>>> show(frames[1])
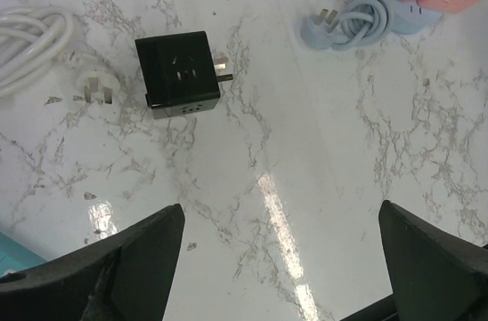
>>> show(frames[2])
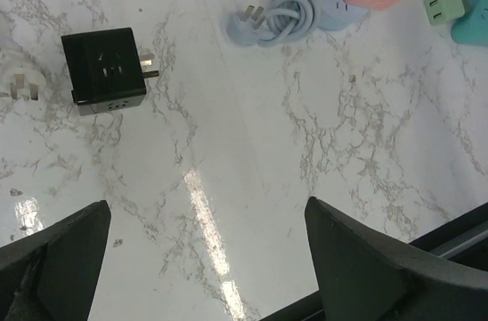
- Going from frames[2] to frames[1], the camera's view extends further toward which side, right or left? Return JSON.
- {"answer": "left"}
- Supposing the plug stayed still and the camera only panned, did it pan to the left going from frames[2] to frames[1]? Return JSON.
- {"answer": "yes"}
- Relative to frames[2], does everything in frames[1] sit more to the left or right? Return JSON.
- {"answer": "right"}
